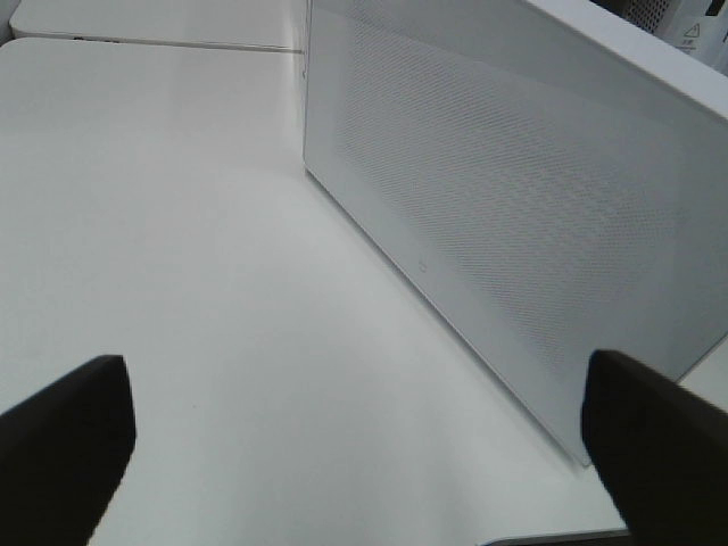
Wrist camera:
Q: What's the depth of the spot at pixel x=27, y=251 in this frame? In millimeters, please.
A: 448 millimeters.
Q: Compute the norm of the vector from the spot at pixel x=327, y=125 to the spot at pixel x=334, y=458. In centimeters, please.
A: 25.7 centimeters.
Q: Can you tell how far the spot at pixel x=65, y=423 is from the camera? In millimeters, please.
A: 94 millimeters.
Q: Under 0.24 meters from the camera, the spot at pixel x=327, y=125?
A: Nope.
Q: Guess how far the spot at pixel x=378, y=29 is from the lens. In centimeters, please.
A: 35.5 centimeters.
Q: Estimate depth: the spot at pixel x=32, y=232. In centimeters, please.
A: 46.1 centimeters.
